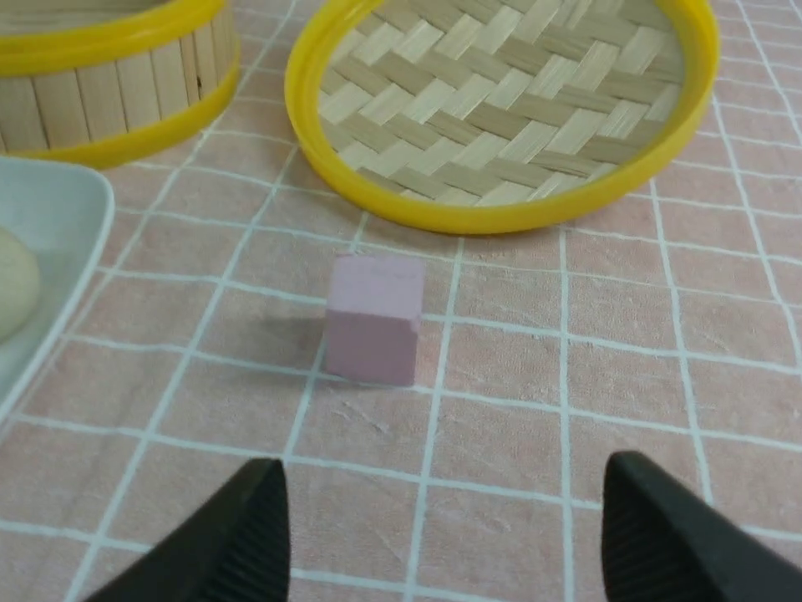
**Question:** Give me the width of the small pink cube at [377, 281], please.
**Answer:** About 0.034 m across.

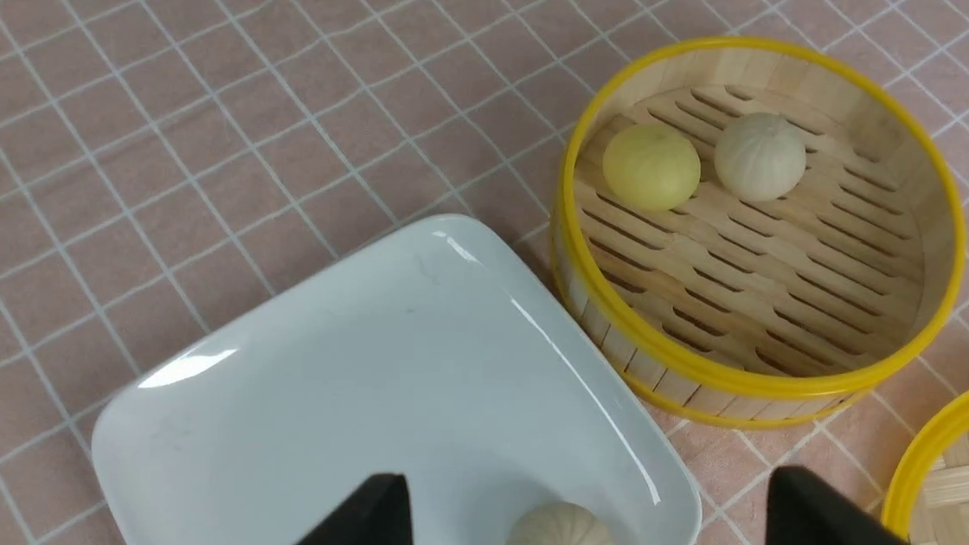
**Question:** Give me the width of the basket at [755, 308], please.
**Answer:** About 0.232 m across.

